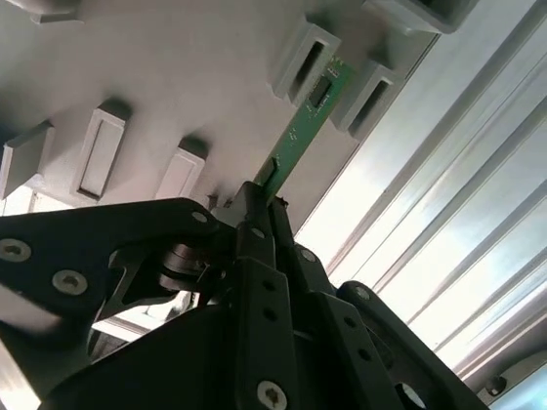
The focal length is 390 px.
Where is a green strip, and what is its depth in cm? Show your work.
Position in the image: (296, 139)
Edge pixels: (263, 187), (346, 64)
Span in pixels = √((346 − 263)² + (187 − 64)²) = 148 px
Actual span ≈ 5.8 cm
Depth = focal length × actual span / span in pixels = 390 × 5.8 / 148 = 15.3 cm
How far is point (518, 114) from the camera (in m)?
0.211
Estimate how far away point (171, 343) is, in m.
0.076
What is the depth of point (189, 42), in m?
0.194
